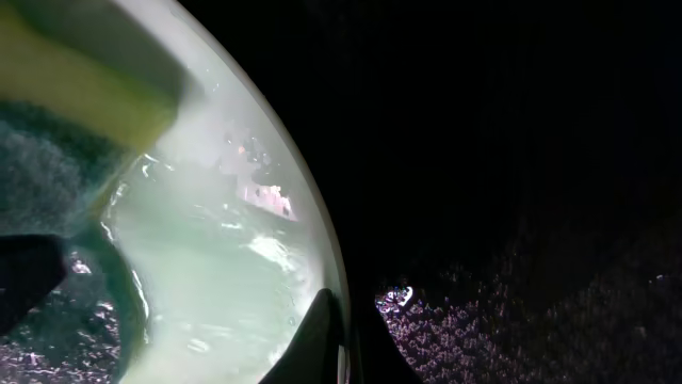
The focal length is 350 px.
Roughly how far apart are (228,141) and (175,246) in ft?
0.13

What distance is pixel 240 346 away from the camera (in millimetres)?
115

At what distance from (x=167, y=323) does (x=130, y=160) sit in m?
0.06

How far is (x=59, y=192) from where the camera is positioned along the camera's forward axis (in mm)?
88

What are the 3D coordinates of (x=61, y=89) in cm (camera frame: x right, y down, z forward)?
(-6.8, -2.5, 8.4)

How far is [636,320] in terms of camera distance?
0.08 metres

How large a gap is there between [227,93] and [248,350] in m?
0.08

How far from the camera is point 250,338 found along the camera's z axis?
0.371ft

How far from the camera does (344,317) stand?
0.09m

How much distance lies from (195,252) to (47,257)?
1.52 inches

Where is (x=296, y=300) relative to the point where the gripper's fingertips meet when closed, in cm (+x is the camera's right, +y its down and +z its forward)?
(-1.2, -0.2, 0.8)

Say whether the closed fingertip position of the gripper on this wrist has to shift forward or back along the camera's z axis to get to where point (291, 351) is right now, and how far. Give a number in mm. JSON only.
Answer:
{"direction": "back", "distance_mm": 33}

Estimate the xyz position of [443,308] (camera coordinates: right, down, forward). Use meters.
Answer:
(0.029, 0.033, 0.095)

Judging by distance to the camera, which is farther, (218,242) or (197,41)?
(218,242)

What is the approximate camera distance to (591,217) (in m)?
0.08

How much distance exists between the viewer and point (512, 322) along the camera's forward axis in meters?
0.09

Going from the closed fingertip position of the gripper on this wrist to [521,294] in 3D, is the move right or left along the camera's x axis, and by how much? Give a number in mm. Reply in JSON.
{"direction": "right", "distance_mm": 48}

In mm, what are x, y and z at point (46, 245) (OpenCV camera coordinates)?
(-80, 15, 94)

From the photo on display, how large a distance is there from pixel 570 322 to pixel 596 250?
0.02 m

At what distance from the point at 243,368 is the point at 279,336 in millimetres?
22

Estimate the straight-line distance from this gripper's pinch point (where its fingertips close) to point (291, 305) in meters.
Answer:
0.02

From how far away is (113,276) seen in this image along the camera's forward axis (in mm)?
110

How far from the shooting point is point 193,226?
0.10 m

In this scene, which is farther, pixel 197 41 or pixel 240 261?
pixel 240 261

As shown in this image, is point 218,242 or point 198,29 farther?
point 218,242
